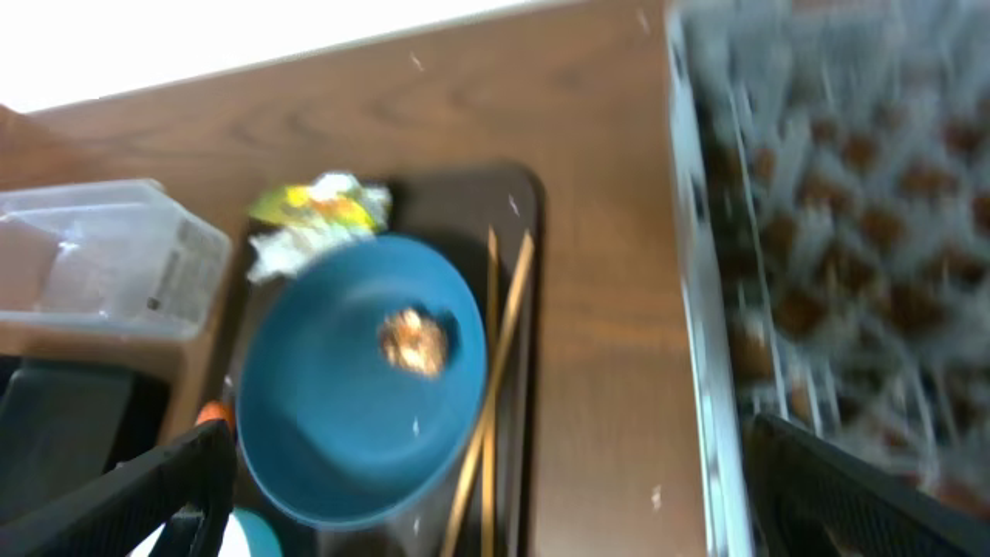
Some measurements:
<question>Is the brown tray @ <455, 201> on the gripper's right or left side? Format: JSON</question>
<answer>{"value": "left"}</answer>
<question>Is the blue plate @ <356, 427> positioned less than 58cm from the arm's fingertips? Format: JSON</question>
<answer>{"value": true}</answer>
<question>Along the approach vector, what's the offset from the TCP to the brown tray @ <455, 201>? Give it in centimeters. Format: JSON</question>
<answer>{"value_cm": 35.0}</answer>
